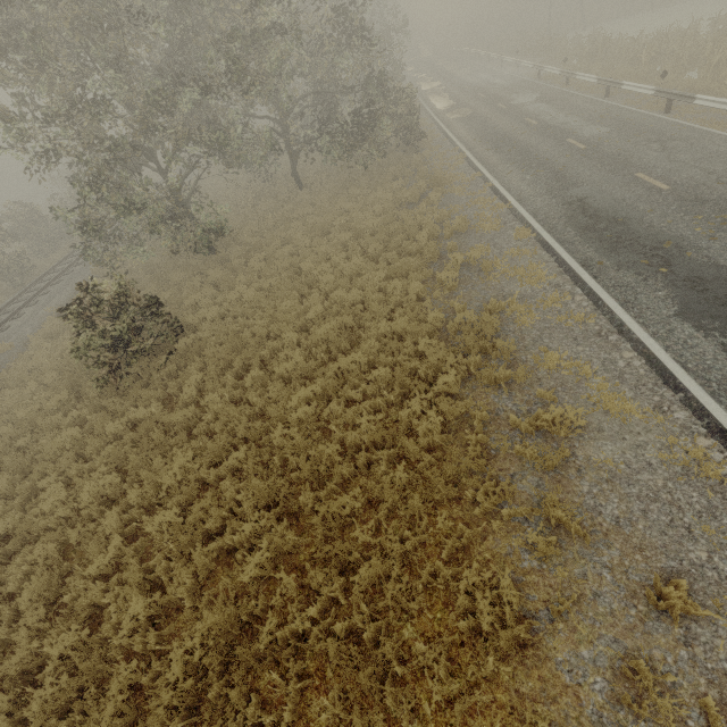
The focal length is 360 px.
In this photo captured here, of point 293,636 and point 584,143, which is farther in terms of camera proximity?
point 584,143

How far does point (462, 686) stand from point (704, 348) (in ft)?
22.3

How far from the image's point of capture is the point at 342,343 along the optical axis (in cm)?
953

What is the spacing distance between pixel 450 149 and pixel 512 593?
2106 centimetres

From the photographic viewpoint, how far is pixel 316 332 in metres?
9.97

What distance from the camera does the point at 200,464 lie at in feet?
26.1

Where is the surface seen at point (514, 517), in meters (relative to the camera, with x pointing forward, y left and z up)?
(5.56, -2.30, -2.35)

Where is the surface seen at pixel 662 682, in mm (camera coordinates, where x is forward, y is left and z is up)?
(3936, -3241, -3450)

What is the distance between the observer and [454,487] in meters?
6.29

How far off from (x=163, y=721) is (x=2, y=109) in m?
15.7

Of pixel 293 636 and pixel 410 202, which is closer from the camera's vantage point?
pixel 293 636

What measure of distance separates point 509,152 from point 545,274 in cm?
985

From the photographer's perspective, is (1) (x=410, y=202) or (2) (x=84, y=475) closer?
(2) (x=84, y=475)

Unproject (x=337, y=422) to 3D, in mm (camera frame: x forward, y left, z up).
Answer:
(7844, 552, -1262)

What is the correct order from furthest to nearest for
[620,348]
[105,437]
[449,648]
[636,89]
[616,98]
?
[616,98]
[636,89]
[105,437]
[620,348]
[449,648]

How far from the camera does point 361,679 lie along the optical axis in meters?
4.36

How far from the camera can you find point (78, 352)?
970 centimetres

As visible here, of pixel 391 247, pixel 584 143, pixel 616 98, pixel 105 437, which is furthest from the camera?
pixel 616 98

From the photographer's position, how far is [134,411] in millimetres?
10250

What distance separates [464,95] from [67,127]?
27.0m

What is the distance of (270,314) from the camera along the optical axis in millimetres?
11383

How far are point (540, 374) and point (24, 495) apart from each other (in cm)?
1206
